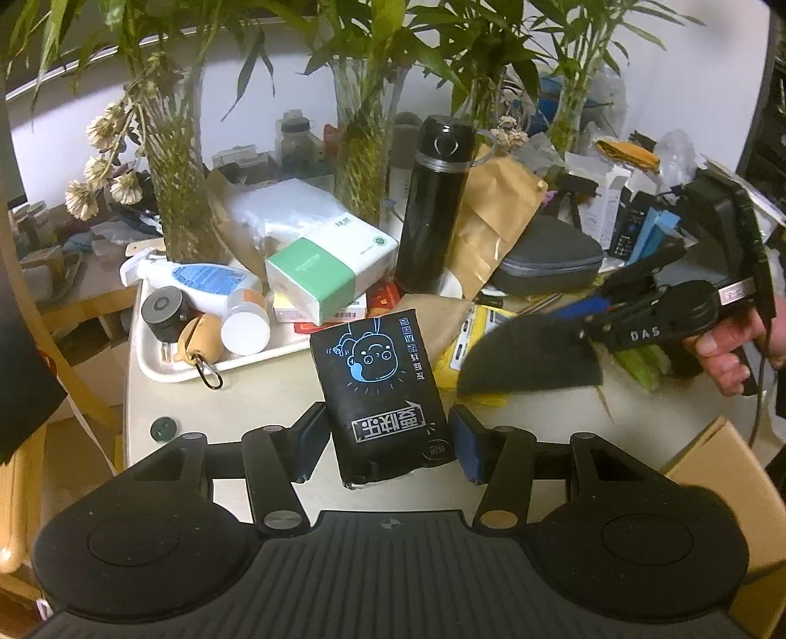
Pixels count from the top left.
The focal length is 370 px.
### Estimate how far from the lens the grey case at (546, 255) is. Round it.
0.47 metres

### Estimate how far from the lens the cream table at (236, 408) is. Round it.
0.34 metres

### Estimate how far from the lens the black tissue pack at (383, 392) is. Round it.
0.14 metres

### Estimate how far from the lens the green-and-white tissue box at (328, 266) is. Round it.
0.38 metres

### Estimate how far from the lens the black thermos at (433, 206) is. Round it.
0.39 metres

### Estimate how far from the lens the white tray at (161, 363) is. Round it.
0.36 metres

